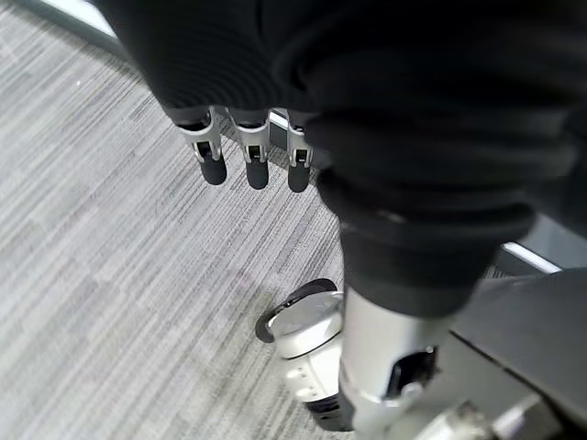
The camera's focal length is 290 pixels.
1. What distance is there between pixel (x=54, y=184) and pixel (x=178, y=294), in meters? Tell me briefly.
0.381 m
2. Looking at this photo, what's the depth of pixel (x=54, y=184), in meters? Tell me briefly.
0.630 m or so.
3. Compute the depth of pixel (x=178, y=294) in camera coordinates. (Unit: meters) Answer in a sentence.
It's about 0.576 m away.
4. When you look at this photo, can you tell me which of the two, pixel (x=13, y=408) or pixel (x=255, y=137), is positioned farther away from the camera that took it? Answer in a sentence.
I think pixel (x=13, y=408).
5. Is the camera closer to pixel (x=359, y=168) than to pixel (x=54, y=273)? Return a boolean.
True
